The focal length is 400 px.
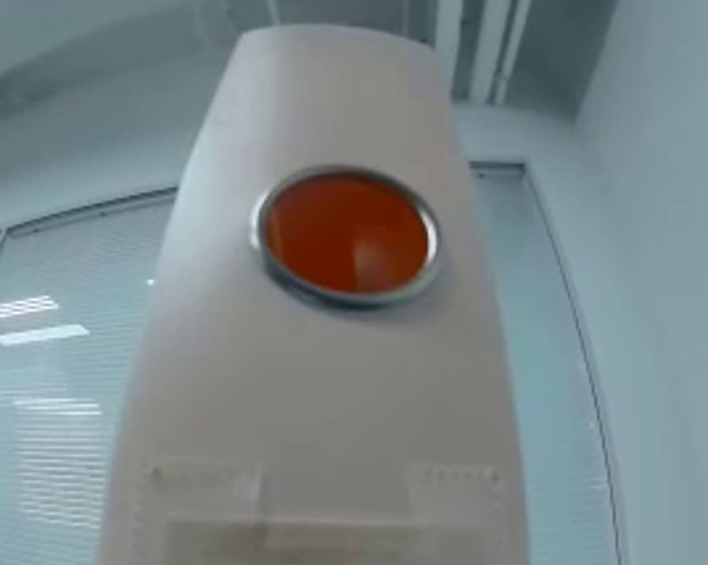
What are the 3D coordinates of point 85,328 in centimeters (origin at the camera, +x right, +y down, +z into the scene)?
(-93.5, 12.1, 122.7)

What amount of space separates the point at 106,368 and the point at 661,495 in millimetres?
1708

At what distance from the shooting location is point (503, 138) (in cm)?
156.8

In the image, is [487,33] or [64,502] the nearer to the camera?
[64,502]

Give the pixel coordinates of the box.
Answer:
(315, 510)

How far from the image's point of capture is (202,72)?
198.4 cm

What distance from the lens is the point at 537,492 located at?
885mm

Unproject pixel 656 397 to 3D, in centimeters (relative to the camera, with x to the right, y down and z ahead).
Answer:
(89.0, 28.4, 98.9)

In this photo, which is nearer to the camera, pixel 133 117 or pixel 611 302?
pixel 611 302

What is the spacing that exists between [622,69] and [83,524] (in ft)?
7.226

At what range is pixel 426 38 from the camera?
1.958 m

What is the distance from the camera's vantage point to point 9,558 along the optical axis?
790mm

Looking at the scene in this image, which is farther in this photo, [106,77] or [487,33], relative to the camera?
[106,77]

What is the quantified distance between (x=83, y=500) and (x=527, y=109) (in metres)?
2.193

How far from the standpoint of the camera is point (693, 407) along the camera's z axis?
901 millimetres

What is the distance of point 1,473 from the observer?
0.946 meters

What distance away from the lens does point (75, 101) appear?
205.4cm

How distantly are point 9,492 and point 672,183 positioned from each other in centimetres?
224.6
